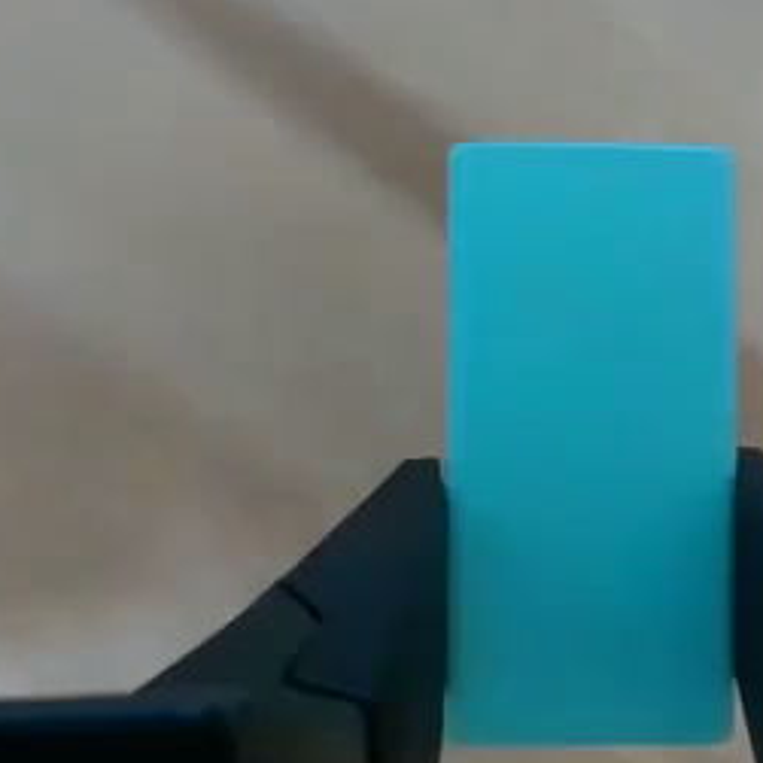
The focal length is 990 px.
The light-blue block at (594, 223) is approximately 2.8 cm in width.
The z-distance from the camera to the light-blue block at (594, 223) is 9.9 cm.
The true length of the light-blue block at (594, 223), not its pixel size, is 6.0 cm.
